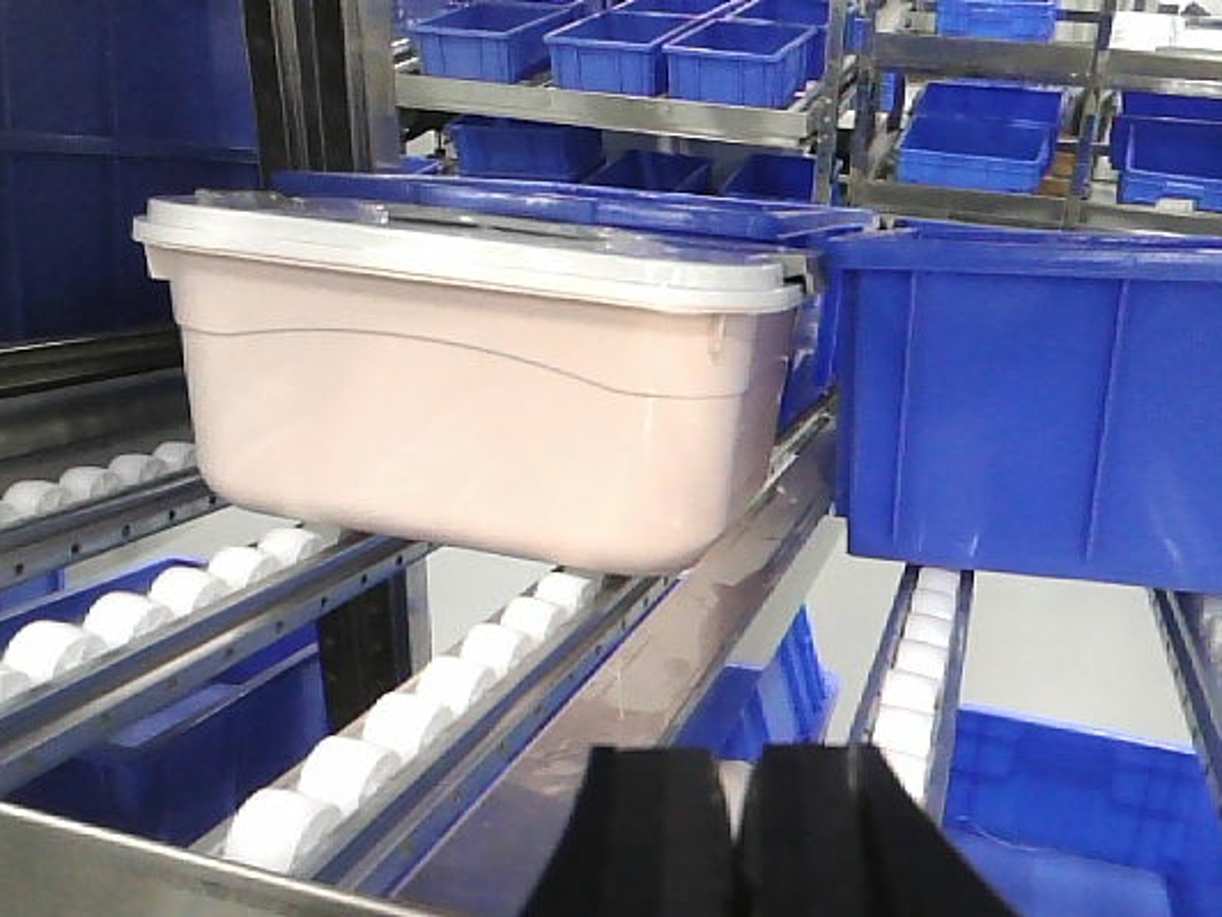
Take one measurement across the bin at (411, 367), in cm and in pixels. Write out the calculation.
Physical span ≈ 29.1 cm
Edge pixels: (180, 333), (777, 423)
Apparent span = √((777 − 180)² + (423 − 333)²) = 604 px
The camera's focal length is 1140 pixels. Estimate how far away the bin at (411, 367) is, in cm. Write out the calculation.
Depth = focal length × physical span ÷ apparent span = 1140 × 29.1 ÷ 604 = 54.9 cm
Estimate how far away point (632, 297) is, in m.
0.463
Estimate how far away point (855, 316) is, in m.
0.571
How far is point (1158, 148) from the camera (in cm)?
263.5
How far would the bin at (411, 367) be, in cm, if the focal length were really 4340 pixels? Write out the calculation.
Depth = focal length × physical span ÷ apparent span = 4340 × 29.1 ÷ 604 = 209.1 cm
